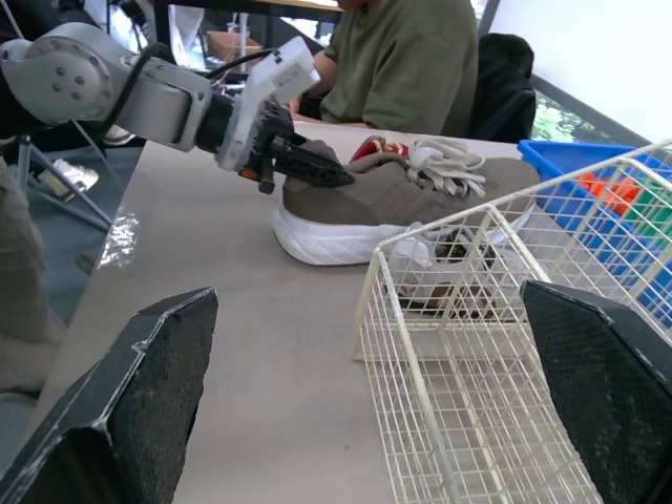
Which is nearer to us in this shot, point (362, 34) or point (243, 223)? Point (243, 223).
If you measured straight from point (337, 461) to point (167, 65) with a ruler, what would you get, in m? 0.299 metres.
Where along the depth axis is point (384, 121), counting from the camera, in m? 0.785 metres.
